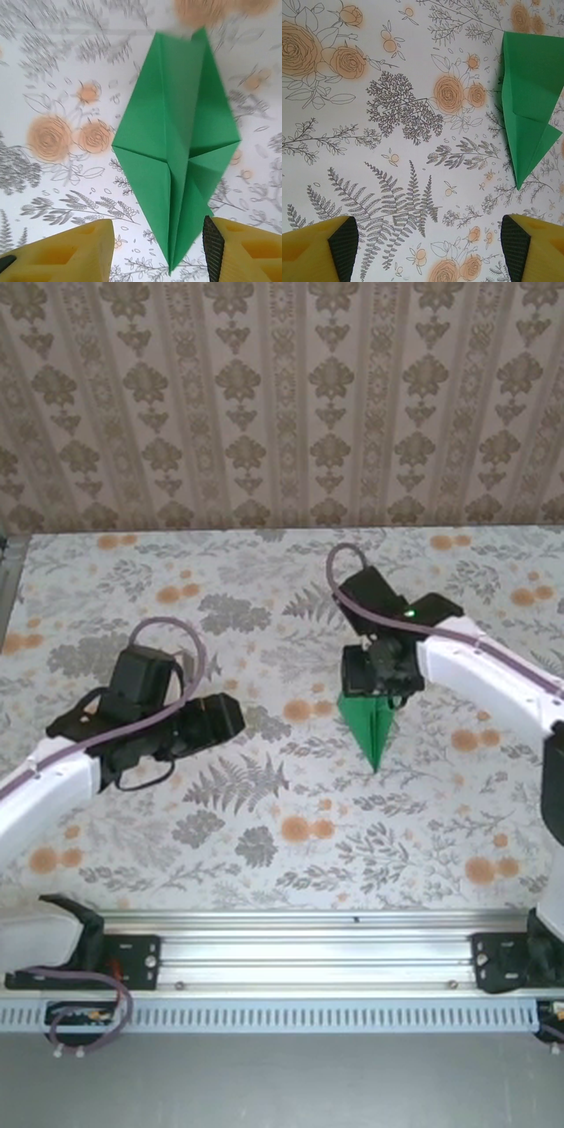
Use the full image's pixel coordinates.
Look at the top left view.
the paper plane at (176, 147) sideways distance from gripper	0.014 metres right
